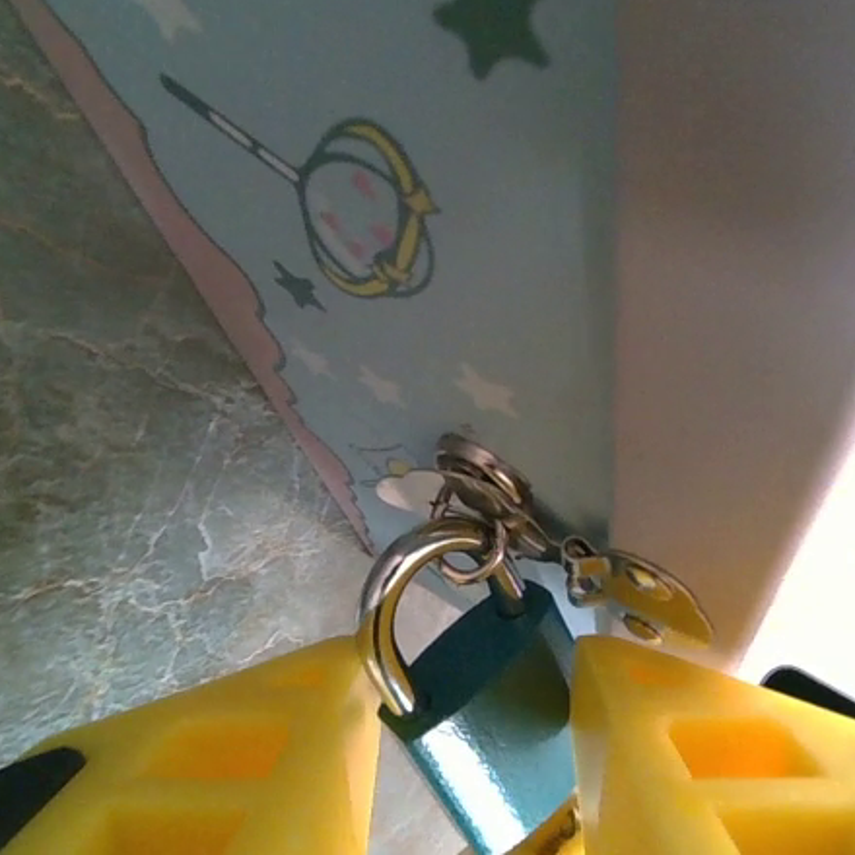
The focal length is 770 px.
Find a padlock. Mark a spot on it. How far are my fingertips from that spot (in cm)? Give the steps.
Where the fingertips would meet: pixel (474, 673), depth ≈ 9.4 cm
Padlock: pixel (477, 710), depth ≈ 9.0 cm
Forward = object depth - fingertip depth = 9.0 - 9.4 = -0.4 cm
Right of the fingertips ≈ 0.0 cm
Down from the fingertips ≈ 0.3 cm
Total distance = sqrt(forward^2 + right^2 + down^2) = sqrt((-0.4)^2 + 0.0^2 + 0.3^2) = 0.5 cm
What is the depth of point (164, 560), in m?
0.11
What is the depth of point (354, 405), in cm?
9.8
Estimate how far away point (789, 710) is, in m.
0.07
